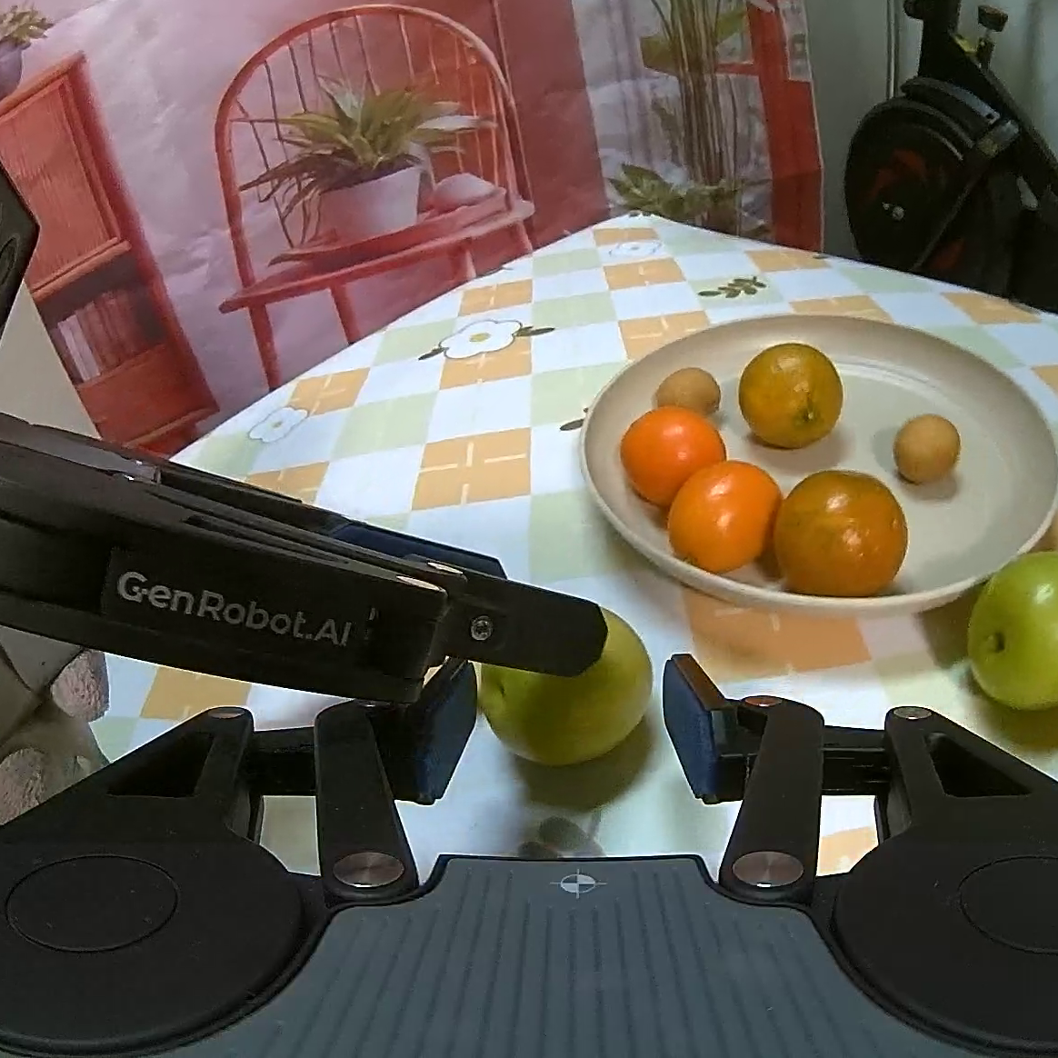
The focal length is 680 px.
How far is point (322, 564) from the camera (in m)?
0.090
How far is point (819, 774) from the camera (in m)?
0.076
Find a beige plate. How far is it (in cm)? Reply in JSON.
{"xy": [993, 423], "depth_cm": 25.5}
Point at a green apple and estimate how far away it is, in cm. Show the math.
Position in the image: (570, 704)
Edges: (494, 733), (650, 660)
Size in the image = √((650 - 494)² + (733 - 660)²) = 172 px
Actual size ≈ 4.6 cm
Depth = focal length × actual size / size in the image = 680 × 4.6 / 172 = 18.2 cm
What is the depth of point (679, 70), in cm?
84.0
